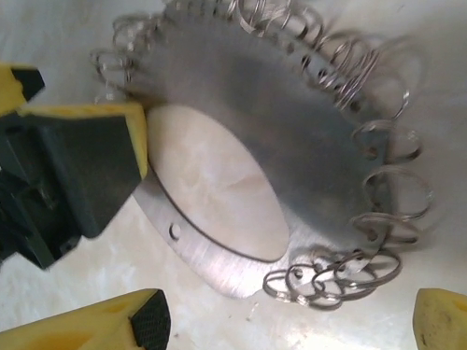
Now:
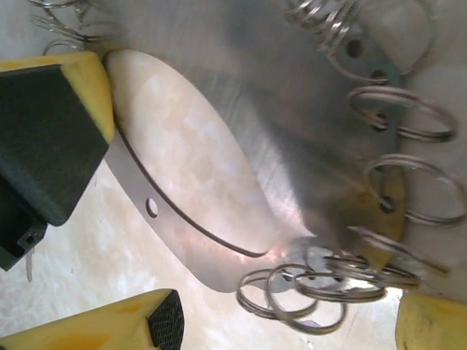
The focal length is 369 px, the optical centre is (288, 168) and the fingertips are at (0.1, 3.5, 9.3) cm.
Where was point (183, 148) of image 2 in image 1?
[208, 180]
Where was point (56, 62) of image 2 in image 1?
[119, 108]
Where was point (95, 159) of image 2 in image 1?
[130, 187]
